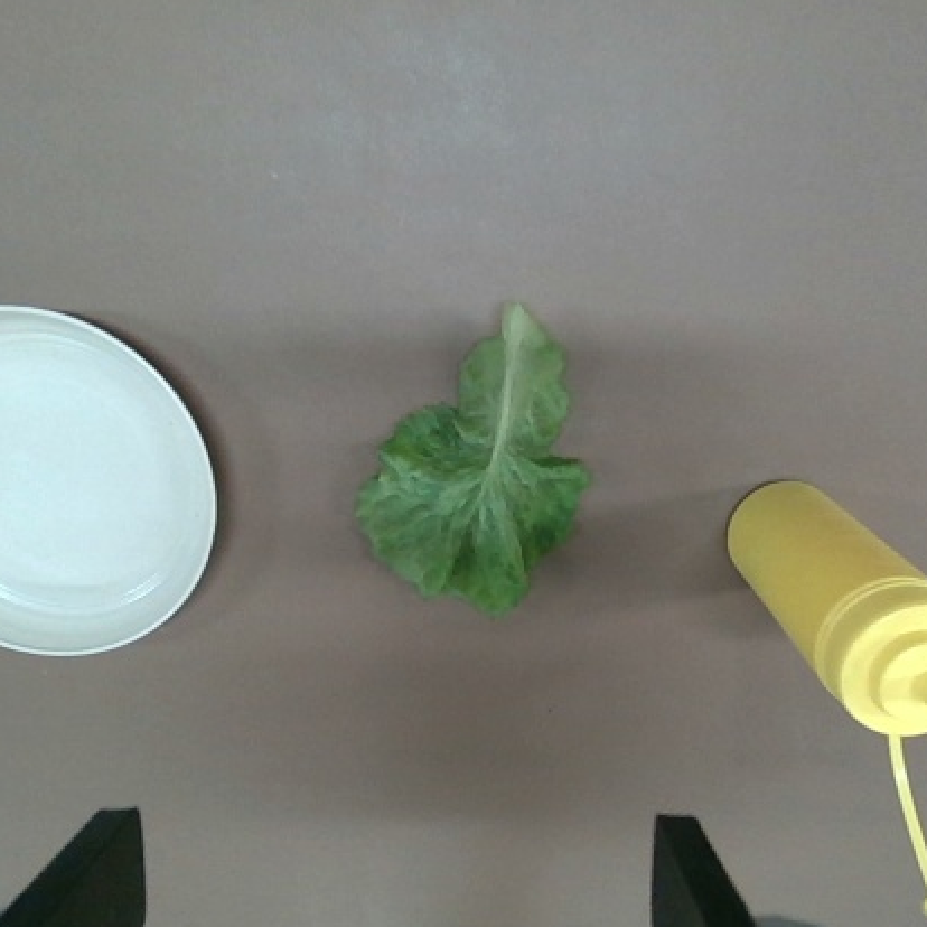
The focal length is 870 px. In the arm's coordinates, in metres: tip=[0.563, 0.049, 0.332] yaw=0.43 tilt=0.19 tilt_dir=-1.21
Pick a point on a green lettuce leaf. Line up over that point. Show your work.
Green lettuce leaf: pixel (475, 491)
Spot straight below the gripper: (445, 450)
Error right in the picture ≈ 0.016 m
Error up in the picture ≈ -0.022 m
Picture right, in the arm's axes = (cos(yaw), sin(yaw)) = (cos(0.43), sin(0.43)) = (0.909, 0.417)
Picture up, in the arm's axes = (-sin(yaw), cos(yaw)) = (-0.417, 0.909)
Move = error right × picture right + error up × picture up = 0.016 × (0.909, 0.417) + (-0.022) × (-0.417, 0.909) = (0.024, -0.013) m
New position = tip + move = (0.563, 0.049) + (0.024, -0.013) = (0.587, 0.036) m
Distance to move = √(0.024² + (-0.013)²) = 0.027 m
Lined up already (within 0.02 m)? 0.027 ≥ 0.02, so no
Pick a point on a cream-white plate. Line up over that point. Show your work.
Cream-white plate: pixel (34, 480)
Spot straight below the gripper: (445, 450)
Error right in the picture ≈ -0.233 m
Error up in the picture ≈ -0.015 m
Picture right, in the arm's axes = (cos(yaw), sin(yaw)) = (cos(0.43), sin(0.43)) = (0.909, 0.417)
Picture up, in the arm's axes = (-sin(yaw), cos(yaw)) = (-0.417, 0.909)
Move = error right × picture right + error up × picture up = -0.233 × (0.909, 0.417) + (-0.015) × (-0.417, 0.909) = (-0.206, -0.111) m
New position = tip + move = (0.563, 0.049) + (-0.206, -0.111) = (0.357, -0.062) m
Distance to move = √((-0.206)² + (-0.111)²) = 0.234 m
Lined up already (within 0.02 m)? 0.234 ≥ 0.02, so no
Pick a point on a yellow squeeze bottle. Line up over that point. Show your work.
Yellow squeeze bottle: pixel (851, 596)
Spot straight below the gripper: (445, 450)
Error right in the picture ≈ 0.171 m
Error up in the picture ≈ -0.033 m
Picture right, in the arm's axes = (cos(yaw), sin(yaw)) = (cos(0.43), sin(0.43)) = (0.909, 0.417)
Picture up, in the arm's axes = (-sin(yaw), cos(yaw)) = (-0.417, 0.909)
Move = error right × picture right + error up × picture up = 0.171 × (0.909, 0.417) + (-0.033) × (-0.417, 0.909) = (0.169, 0.041) m
New position = tip + move = (0.563, 0.049) + (0.169, 0.041) = (0.732, 0.090) m
Distance to move = √(0.169² + 0.041²) = 0.174 m
Lined up already (within 0.02 m)? 0.174 ≥ 0.02, so no
